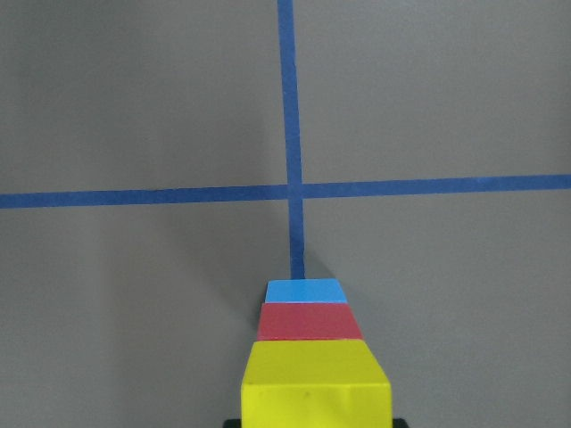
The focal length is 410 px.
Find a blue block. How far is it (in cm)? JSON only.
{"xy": [306, 291], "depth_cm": 26.2}
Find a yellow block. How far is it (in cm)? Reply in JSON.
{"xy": [315, 385], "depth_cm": 13.7}
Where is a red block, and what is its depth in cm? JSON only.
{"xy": [310, 321], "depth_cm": 21.2}
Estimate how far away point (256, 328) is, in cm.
29.3
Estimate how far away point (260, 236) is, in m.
0.286
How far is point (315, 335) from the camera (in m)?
0.195
